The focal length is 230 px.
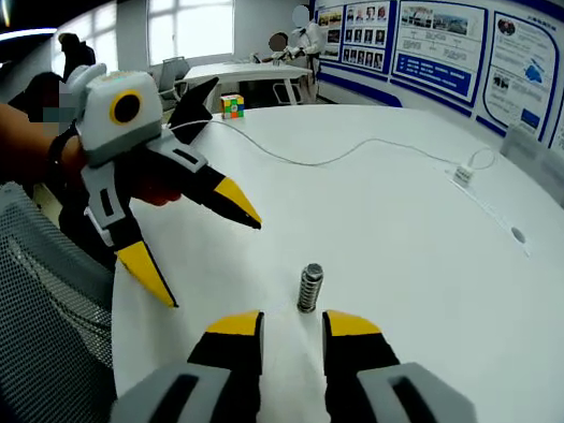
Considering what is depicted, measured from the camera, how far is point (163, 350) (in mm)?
146

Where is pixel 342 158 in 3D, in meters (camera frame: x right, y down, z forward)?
(0.111, -0.099, 0.403)

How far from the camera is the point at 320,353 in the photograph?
0.154 m

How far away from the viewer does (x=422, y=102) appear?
1.950 m

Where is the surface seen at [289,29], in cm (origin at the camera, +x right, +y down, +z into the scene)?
(9.1, -350.6, 333.5)

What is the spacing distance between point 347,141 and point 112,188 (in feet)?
1.477

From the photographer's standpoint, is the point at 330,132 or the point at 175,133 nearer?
the point at 175,133

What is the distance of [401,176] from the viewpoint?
36.2 centimetres

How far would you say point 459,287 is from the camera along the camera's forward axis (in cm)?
18.8

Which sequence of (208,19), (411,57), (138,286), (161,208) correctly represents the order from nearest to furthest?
(138,286) < (161,208) < (411,57) < (208,19)

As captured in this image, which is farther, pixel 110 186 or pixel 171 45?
pixel 171 45

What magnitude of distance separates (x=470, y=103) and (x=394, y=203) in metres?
2.152

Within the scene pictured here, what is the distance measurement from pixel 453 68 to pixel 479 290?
7.761 feet

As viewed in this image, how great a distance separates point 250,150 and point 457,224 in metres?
0.380

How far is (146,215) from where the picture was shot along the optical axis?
27.3 centimetres

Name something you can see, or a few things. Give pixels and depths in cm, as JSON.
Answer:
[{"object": "colour cube", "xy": [231, 104], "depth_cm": 55.8}, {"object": "spring", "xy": [312, 287], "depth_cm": 15.7}]

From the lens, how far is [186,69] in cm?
258.6

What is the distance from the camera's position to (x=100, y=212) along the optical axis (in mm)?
122
